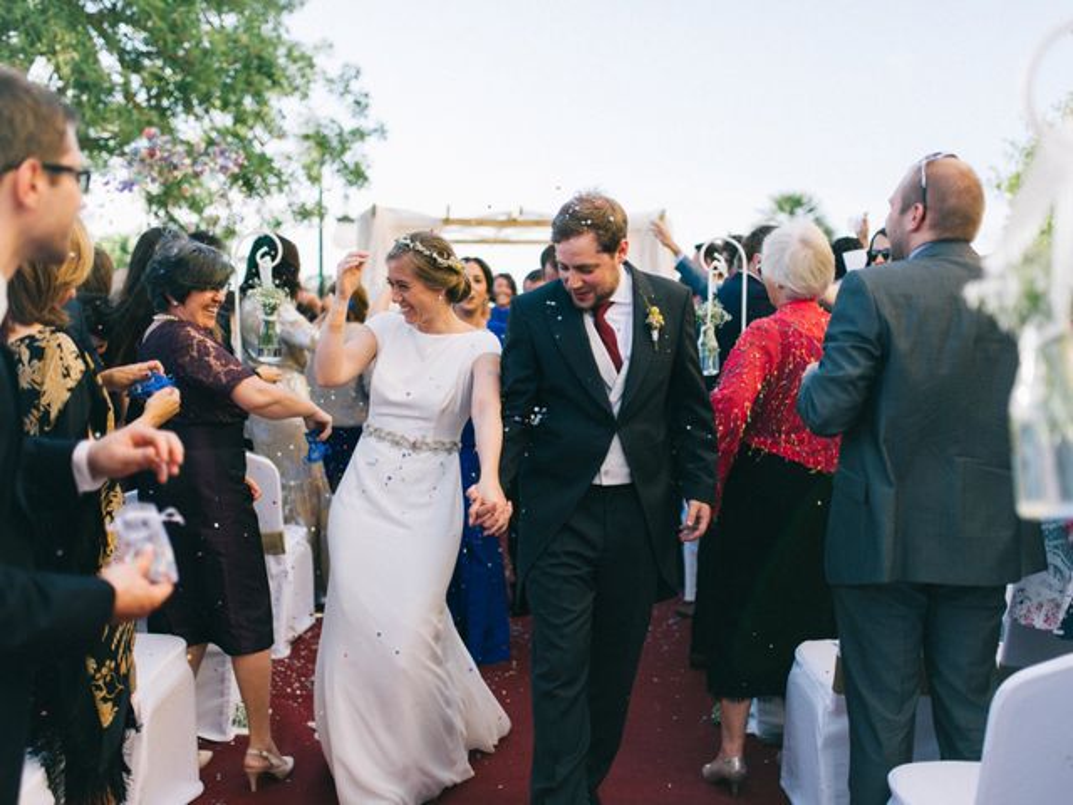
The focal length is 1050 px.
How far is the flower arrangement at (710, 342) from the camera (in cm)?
474.8
